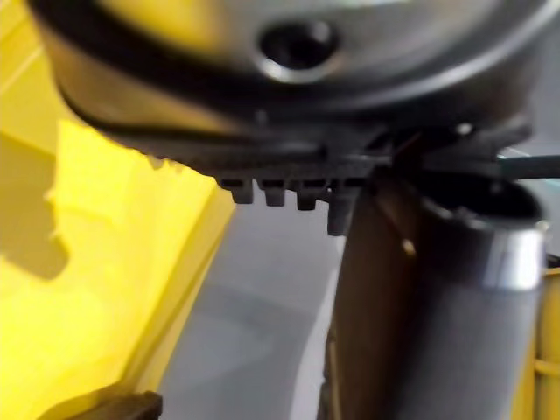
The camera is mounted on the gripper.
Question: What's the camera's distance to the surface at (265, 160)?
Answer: 6.2cm.

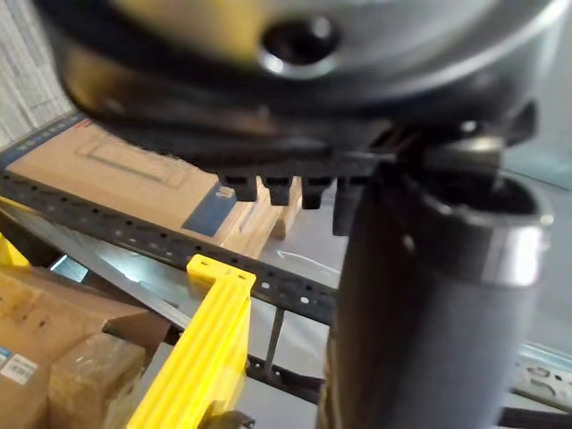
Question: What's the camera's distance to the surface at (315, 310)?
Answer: 36.0cm.

